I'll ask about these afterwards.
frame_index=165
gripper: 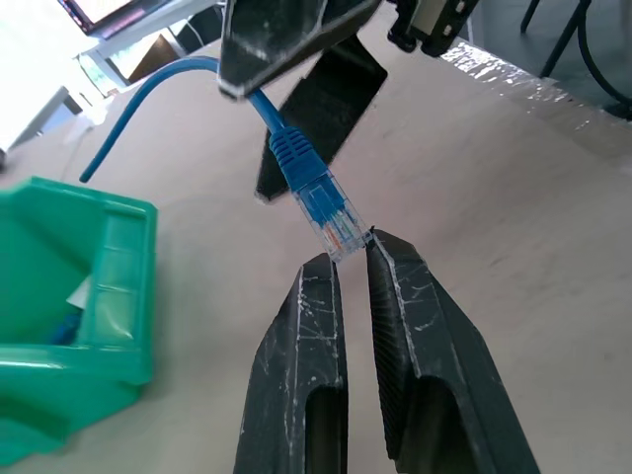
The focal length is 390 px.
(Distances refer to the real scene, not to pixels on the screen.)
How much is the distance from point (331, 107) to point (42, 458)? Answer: approx 0.197 m
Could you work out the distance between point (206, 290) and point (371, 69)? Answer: Close to 0.133 m.
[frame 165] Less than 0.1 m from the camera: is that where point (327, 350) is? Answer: yep
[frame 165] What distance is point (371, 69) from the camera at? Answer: 0.145 m, roughly.
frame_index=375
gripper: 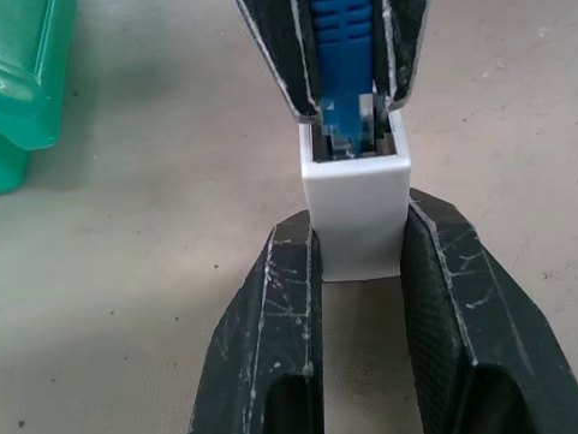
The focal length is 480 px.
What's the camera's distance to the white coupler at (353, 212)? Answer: Approximately 0.078 m.
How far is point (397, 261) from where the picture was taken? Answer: I'd estimate 0.093 m.
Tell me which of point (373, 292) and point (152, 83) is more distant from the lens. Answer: Point (152, 83) is farther.
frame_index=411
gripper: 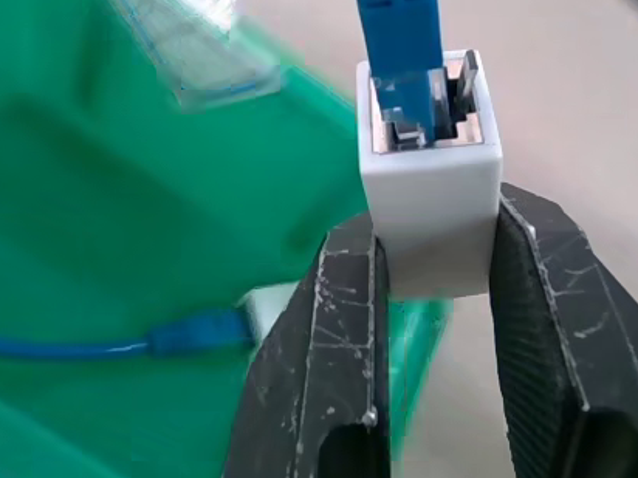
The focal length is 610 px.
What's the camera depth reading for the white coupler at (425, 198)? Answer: 0.077 m.
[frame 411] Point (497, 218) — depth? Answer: Close to 0.081 m.
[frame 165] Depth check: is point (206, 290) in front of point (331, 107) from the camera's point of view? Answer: nope
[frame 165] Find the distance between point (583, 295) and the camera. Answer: It's 0.129 m away.
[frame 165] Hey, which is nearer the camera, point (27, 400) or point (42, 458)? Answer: point (27, 400)
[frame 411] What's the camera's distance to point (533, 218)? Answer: Somewhere near 0.080 m.
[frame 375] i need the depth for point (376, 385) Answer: Around 0.084 m.
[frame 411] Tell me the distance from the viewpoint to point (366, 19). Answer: I'd say 0.069 m.
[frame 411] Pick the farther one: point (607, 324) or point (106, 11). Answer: It would be point (106, 11).
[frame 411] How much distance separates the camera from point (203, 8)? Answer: The depth is 0.163 m.
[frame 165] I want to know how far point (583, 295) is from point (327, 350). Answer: The distance is about 0.111 m.
